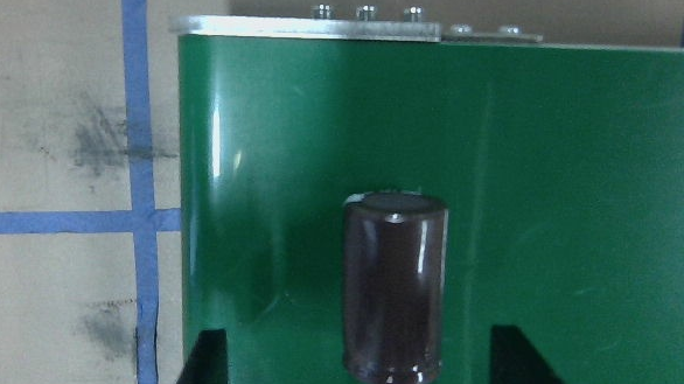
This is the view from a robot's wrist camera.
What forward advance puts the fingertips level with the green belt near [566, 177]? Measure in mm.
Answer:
22 mm
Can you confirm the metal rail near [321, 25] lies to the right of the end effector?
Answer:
no
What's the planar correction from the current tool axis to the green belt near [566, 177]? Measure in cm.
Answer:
7.1 cm right / 4.8 cm up
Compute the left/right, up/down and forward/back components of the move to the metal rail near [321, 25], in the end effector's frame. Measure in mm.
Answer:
10 mm left / 96 mm up / 12 mm forward
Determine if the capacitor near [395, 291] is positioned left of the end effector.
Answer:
no
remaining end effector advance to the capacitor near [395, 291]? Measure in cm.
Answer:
0.6 cm
